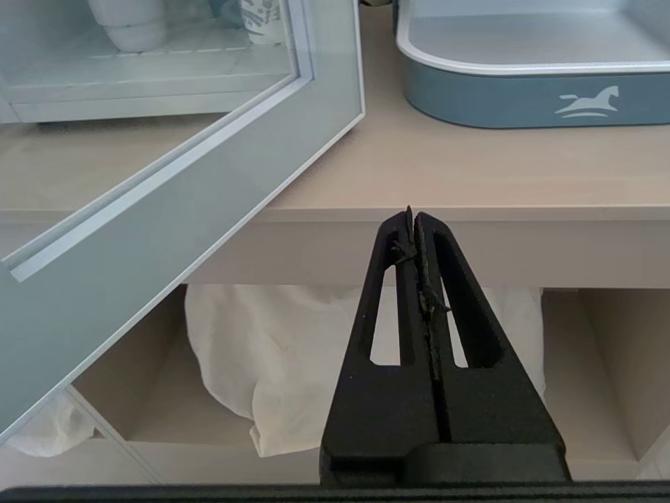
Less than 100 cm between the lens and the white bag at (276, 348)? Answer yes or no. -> yes
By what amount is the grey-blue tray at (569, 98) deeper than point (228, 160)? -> ~9.0 cm
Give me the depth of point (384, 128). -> ~45.2 cm
